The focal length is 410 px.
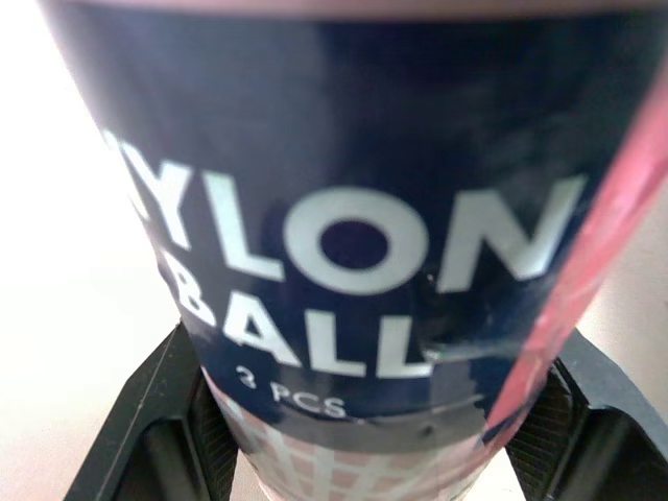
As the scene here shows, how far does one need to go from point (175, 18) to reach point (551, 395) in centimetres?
6.8

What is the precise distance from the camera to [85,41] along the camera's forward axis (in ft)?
0.12

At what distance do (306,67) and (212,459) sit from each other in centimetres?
6.2

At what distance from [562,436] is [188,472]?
0.06 m

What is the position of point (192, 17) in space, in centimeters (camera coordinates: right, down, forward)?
(-1.1, -1.8, 3.2)

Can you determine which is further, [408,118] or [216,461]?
[216,461]

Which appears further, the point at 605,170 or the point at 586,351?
the point at 586,351

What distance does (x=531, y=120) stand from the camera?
0.04m

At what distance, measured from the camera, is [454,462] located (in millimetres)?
60

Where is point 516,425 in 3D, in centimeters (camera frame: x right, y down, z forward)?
(2.8, 2.7, 6.3)

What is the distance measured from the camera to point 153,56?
0.04 metres

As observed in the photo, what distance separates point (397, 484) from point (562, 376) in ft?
0.10

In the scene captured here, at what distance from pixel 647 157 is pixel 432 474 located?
0.05 meters

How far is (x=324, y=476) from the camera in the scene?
0.06 metres

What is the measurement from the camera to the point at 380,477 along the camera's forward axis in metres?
0.06

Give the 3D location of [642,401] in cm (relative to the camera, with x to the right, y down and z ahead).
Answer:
(4.4, 2.2, 5.8)

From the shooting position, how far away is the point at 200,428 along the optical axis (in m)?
0.06

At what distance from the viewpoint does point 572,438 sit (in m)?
0.06

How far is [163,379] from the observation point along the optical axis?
6.3 cm

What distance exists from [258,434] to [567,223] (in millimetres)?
50

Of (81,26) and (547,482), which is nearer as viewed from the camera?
(81,26)
